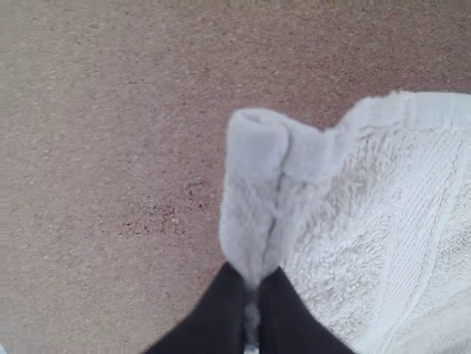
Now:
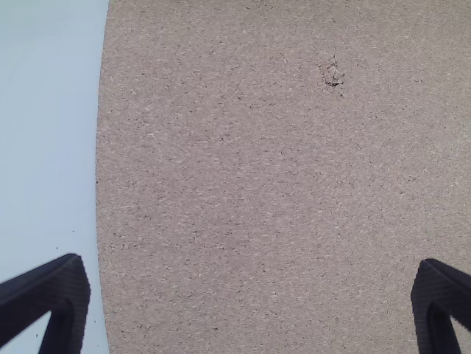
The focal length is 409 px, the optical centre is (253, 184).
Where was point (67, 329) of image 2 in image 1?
on the gripper
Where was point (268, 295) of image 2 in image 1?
out of view
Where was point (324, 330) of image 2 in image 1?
out of view
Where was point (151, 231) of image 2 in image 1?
out of view
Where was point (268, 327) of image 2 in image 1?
out of view
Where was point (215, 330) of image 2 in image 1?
out of view
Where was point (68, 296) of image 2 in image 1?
on the gripper
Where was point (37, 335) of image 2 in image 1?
out of view
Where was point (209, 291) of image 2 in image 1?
out of view
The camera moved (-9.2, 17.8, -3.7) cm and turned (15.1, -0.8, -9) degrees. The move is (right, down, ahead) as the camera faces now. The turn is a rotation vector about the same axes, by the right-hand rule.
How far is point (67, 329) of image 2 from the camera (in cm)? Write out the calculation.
In image 1: it moves with the camera, so can't triangulate
Depth ≈ 8.2 cm
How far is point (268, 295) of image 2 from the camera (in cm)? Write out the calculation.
In image 1: out of view, so can't triangulate
Depth ≈ 19.9 cm
